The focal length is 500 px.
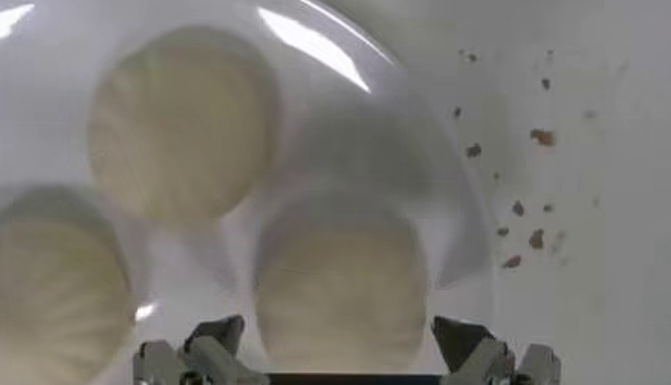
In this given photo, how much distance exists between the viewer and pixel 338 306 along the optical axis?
0.820 feet

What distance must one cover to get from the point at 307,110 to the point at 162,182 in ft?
0.259

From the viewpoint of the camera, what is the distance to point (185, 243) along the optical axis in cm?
24.1

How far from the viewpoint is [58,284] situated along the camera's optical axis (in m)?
0.226

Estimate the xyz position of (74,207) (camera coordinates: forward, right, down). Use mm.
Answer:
(231, -124, 7)

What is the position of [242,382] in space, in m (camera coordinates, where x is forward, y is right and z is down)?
(0.147, -0.028, 0.057)

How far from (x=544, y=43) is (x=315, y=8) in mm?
127

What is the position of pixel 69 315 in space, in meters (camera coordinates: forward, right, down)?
(0.225, -0.124, 0.057)

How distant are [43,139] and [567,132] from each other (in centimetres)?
26.8

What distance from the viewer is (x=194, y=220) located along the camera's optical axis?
241mm

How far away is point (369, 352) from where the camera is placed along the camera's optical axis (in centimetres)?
26.3

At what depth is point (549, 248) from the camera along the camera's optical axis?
27.6 cm

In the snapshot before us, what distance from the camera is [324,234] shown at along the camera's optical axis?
25.2 cm

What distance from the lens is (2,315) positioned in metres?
0.220

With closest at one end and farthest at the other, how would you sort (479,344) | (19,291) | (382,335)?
(479,344) → (19,291) → (382,335)

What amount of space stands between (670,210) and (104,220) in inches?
11.97

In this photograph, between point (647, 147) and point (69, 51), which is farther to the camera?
point (647, 147)

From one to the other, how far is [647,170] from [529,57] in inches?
3.68

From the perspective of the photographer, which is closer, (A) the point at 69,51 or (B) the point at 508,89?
(A) the point at 69,51

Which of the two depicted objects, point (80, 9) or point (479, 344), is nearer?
point (479, 344)

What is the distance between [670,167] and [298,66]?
0.216 metres

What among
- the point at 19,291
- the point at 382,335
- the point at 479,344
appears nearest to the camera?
the point at 479,344

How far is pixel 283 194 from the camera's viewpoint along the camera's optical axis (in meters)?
0.250
